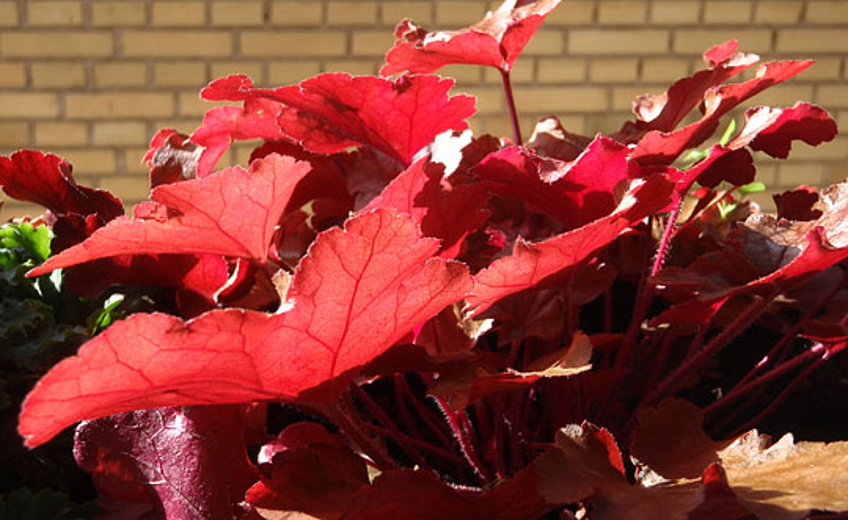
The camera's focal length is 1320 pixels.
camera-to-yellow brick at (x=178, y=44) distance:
2.60 m
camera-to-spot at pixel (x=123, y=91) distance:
2.63 m
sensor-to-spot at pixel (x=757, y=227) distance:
0.72 m
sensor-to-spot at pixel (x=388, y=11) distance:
2.62 m
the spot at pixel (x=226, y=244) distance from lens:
0.67 m
